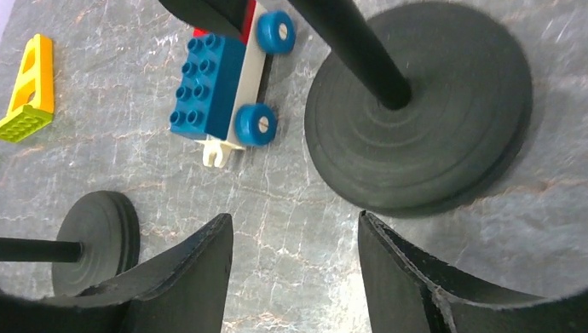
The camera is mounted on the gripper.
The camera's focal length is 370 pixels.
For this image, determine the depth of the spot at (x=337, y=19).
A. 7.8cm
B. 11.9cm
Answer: B
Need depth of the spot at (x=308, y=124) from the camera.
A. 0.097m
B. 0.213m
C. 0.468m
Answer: B
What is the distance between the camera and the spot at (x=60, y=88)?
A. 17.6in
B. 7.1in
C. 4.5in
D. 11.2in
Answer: A
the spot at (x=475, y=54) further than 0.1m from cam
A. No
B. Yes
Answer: B
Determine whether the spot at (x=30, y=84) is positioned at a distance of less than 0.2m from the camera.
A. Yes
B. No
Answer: B
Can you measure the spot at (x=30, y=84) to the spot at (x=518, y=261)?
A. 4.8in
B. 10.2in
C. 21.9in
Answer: C
